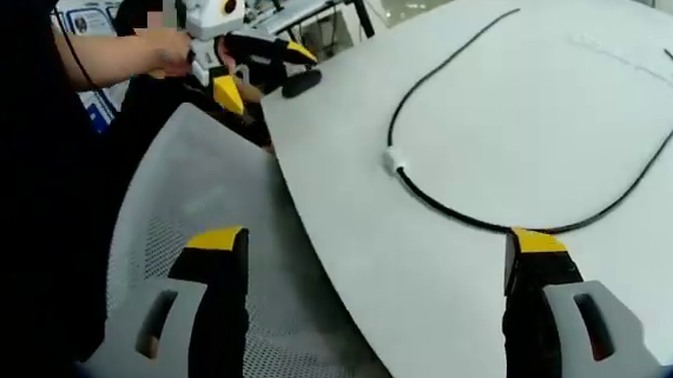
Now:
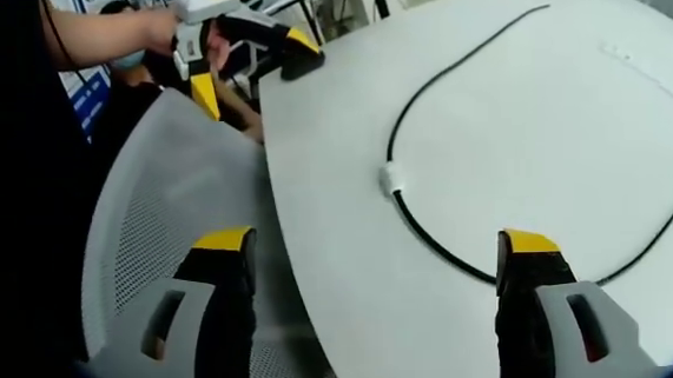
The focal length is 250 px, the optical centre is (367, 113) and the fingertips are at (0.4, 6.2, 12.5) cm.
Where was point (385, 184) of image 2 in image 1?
[389, 166]
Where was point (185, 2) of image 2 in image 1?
[198, 21]
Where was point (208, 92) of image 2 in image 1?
[232, 91]
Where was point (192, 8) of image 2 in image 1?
[205, 26]
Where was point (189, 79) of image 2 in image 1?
[211, 83]
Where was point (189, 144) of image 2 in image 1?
[207, 154]
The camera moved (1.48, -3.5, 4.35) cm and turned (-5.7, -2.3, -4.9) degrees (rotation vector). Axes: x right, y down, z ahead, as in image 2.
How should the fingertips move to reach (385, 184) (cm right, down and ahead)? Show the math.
Same point in image 1: (389, 166)
Lens distortion: small
Corrected for the turn = (389, 166) rotated by (5.7, 2.3, 4.9) degrees = (395, 143)
Disparity in y = 143 - 184 = -41 px
Pixels from centre = 143 - 113 = 30 px
Depth = (focal length * move down - pixels from centre * move ahead) / disparity = (250 * (-3.5) - 30 * 4.35) / (-41) = (-875 - 130.5) / (-41) = -1005.5 / (-41) = 24.5 cm
Right of the camera: about 1.8 cm
Down from the camera: about 7.2 cm
Offset = (right, down, depth) - fingertips = (1.8, 7.2, 24.5) - (0.4, 6.2, 12.5) = (1.4, 1.0, 12.0) cm
Would the fingertips close on that exact spot? no
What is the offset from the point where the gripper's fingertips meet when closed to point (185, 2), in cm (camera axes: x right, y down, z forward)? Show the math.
Same point in image 1: (198, 21)
Lens distortion: too large to triangulate
Depth: about 19.0 cm
Right of the camera: about -18.9 cm
Down from the camera: about -11.5 cm
Offset = (right, down, depth) - fingertips = (-18.9, -11.5, 19.0) - (0.4, 6.2, 12.5) = (-19.3, -17.7, 6.5) cm
Would the fingertips close on that exact spot? no
